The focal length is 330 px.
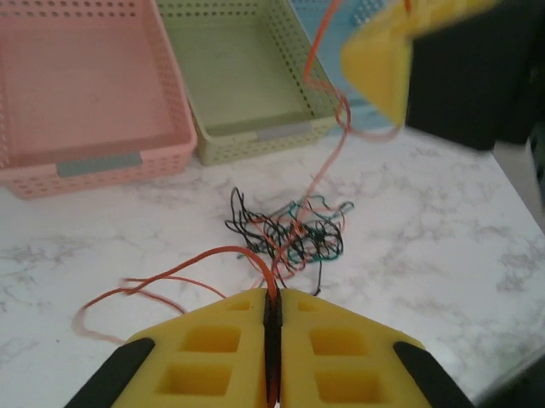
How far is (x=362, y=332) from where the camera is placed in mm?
69

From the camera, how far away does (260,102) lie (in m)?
0.53

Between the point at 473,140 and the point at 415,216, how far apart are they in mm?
443

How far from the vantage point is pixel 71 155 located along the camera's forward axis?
0.41 m

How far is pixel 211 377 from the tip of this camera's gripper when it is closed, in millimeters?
37

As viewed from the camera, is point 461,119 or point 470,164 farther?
point 470,164

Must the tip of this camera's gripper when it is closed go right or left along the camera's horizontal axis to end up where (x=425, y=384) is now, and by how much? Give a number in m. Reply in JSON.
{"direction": "right", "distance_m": 0.024}

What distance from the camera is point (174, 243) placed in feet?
1.35

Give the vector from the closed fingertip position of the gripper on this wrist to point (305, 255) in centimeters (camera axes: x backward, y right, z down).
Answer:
(-34.3, 4.4, 3.9)

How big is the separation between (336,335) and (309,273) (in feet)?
1.25

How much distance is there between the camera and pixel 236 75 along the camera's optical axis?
541mm

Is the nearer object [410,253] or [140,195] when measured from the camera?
[140,195]

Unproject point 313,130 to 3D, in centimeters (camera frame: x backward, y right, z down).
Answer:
(-45.6, 5.9, -10.0)

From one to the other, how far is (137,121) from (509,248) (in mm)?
639

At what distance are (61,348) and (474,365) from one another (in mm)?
523

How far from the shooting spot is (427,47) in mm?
108

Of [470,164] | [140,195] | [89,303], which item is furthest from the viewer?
[470,164]

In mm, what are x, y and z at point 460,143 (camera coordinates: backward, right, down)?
(-129, 74, -23)

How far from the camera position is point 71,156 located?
41.1 centimetres

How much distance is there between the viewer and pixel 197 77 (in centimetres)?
51.7

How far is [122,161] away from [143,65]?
0.22 m

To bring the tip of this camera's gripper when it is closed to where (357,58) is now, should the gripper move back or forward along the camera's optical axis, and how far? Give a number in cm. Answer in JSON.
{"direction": "forward", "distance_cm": 3.7}

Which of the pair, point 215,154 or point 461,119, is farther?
point 215,154

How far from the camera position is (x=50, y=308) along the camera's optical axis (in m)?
0.35

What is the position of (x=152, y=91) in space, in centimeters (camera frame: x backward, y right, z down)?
(-48.1, -17.3, -16.3)

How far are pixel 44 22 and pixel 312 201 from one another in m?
0.46

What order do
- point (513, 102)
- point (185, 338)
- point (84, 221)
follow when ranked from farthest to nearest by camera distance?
point (84, 221)
point (513, 102)
point (185, 338)
